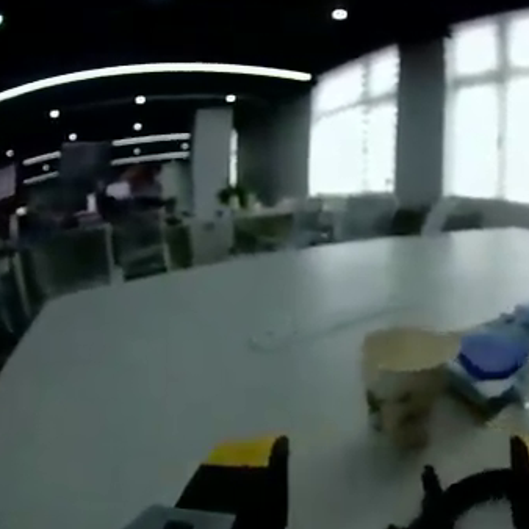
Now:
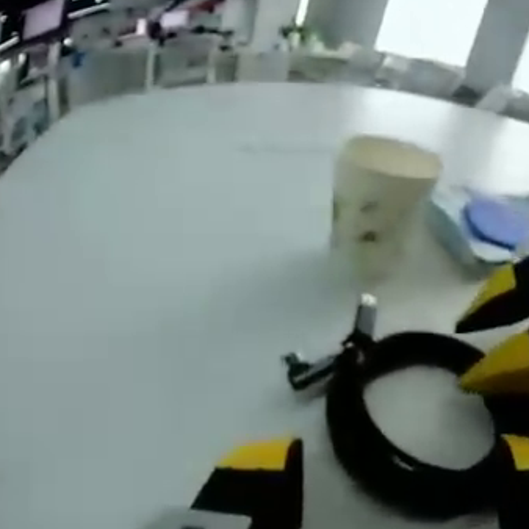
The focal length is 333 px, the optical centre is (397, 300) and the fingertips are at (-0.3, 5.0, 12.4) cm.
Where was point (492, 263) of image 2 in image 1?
[500, 398]
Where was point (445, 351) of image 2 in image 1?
[503, 480]
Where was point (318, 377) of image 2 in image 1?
out of view
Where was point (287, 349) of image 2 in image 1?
[386, 524]
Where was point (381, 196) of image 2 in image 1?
[412, 386]
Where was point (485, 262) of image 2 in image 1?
[495, 399]
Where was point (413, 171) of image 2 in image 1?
[434, 360]
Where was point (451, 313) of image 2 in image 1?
[493, 452]
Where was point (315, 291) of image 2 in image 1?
[378, 471]
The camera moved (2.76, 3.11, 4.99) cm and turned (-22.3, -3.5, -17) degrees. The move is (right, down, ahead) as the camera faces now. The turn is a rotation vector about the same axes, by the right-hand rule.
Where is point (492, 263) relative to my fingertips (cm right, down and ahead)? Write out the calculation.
Match in image 1: (500, 398)
Lens distortion: too large to triangulate
Depth by eye ≈ 25.6 cm
Right of the camera ≈ 7.5 cm
Down from the camera ≈ -2.9 cm
Offset = (right, down, depth) - fingertips = (7.5, -2.9, 25.6) - (-0.3, 5.0, 12.4) = (7.8, -7.9, 13.2) cm
Would closing now pinch that exact spot? no
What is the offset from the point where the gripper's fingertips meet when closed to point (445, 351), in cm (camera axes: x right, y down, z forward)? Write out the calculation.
Match in image 1: (503, 480)
Lens distortion: too large to triangulate
Depth by eye ≈ 18.2 cm
Right of the camera = (x - centre x) * depth / focal length = (445 - 397) * 18.2 / 333 = 2.6 cm
Down from the camera = (y - centre y) * depth / focal length = (351 - 300) * 18.2 / 333 = 2.8 cm
Offset = (right, down, depth) - fingertips = (2.6, 2.8, 18.2) - (-0.3, 5.0, 12.4) = (2.9, -2.2, 5.8) cm
Would closing now pinch that exact spot? no
